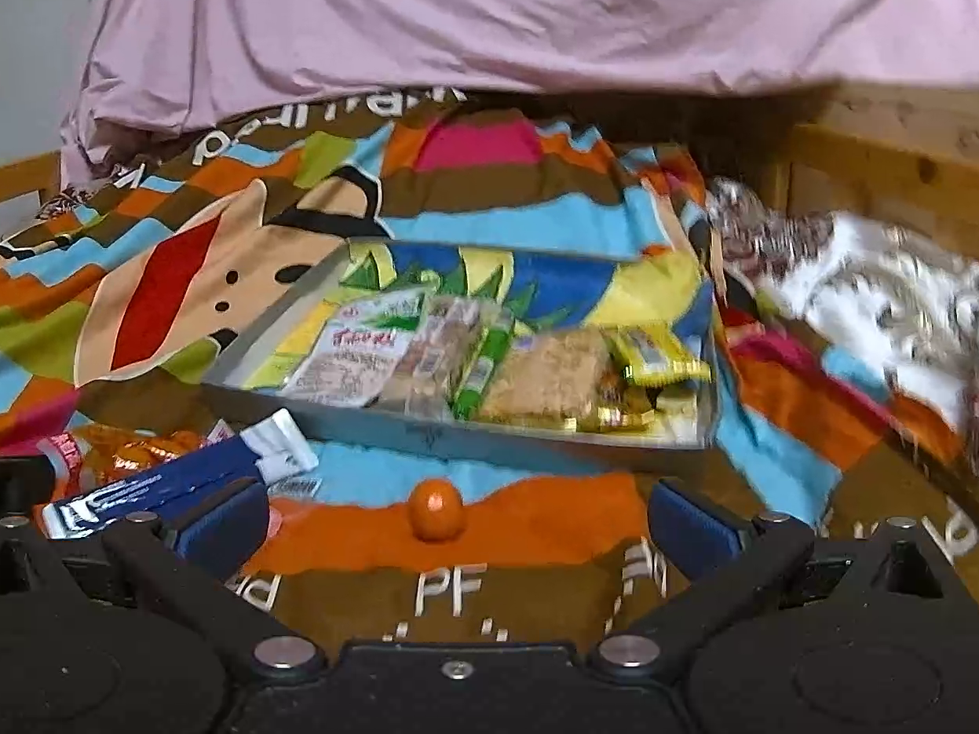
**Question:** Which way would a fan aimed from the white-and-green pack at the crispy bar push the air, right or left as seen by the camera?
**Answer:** right

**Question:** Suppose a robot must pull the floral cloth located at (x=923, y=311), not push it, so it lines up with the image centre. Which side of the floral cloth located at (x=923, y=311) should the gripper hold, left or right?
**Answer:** left

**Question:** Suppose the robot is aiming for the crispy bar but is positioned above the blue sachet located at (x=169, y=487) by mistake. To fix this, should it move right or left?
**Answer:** right

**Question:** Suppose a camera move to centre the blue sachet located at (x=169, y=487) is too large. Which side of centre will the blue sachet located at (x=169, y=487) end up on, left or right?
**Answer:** right

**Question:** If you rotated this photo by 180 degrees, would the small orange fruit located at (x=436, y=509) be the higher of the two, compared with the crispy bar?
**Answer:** yes

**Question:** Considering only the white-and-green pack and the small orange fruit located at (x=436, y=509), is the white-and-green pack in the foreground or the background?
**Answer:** the background

